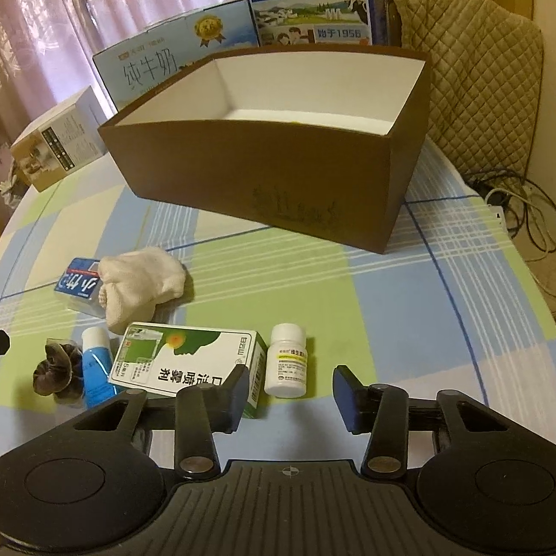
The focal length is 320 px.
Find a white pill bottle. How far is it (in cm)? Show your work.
Position in the image: (287, 362)
Opposite edges: (284, 398), (289, 323)
Apparent span = sqrt((289 - 284)**2 + (398 - 323)**2) = 75 px
Real span ~ 5.1 cm
Distance = focal length * real span / apparent span = 320 * 5.1 / 75 = 21.8 cm
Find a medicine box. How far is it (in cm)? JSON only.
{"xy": [188, 364], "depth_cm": 21.0}
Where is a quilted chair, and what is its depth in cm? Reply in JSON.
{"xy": [475, 77], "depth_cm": 49.6}
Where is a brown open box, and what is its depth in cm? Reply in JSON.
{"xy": [274, 171], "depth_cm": 24.6}
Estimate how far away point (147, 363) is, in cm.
21.5
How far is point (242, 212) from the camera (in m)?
0.317
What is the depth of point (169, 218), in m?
0.354
